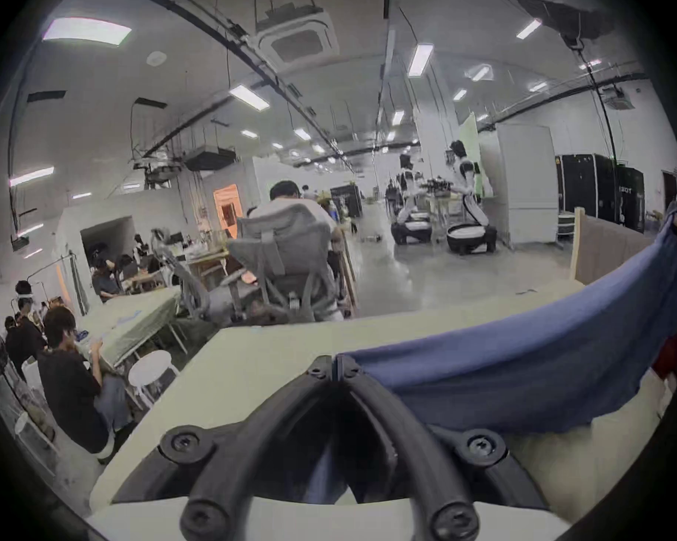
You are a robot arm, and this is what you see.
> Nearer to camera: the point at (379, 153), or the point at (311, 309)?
The point at (311, 309).
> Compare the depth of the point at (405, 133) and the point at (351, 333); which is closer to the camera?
The point at (351, 333).
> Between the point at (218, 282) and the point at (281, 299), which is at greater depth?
The point at (218, 282).
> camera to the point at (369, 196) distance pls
23.2 feet.
